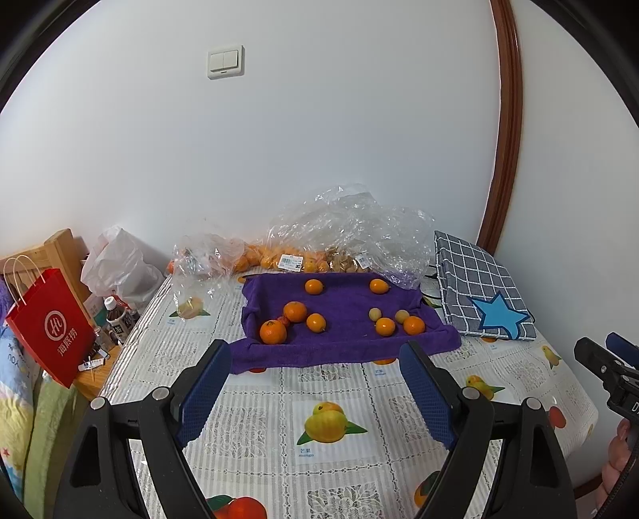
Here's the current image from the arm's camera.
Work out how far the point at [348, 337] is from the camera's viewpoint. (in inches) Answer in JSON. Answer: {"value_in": 16.0}
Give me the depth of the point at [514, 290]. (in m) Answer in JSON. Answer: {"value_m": 0.478}
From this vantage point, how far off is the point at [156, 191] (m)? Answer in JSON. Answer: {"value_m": 0.550}
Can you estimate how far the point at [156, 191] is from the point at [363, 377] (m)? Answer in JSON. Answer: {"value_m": 0.679}
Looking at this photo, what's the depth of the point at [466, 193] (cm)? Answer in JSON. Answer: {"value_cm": 63.0}
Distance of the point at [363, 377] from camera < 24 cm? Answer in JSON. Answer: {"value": false}
